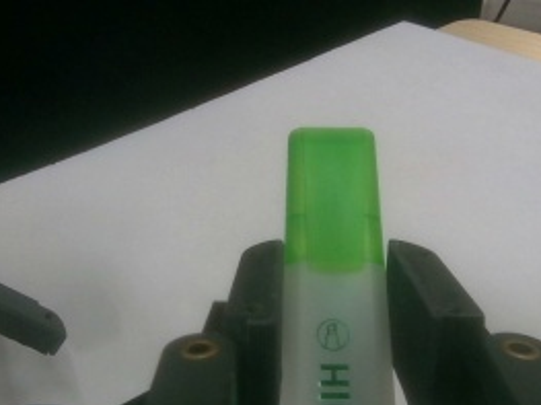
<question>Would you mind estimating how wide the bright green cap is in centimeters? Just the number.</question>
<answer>1.8</answer>
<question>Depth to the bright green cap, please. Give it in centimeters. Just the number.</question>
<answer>9.0</answer>
